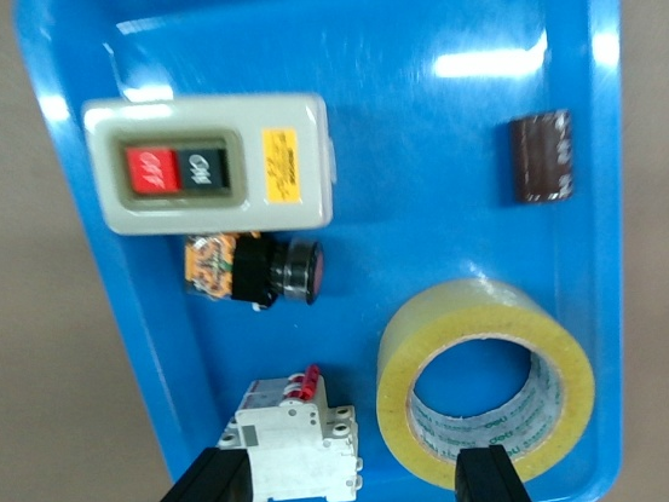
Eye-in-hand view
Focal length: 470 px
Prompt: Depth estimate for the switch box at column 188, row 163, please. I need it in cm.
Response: 19.4

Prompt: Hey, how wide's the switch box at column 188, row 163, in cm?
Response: 5.5

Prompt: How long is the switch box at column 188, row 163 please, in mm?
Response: 100

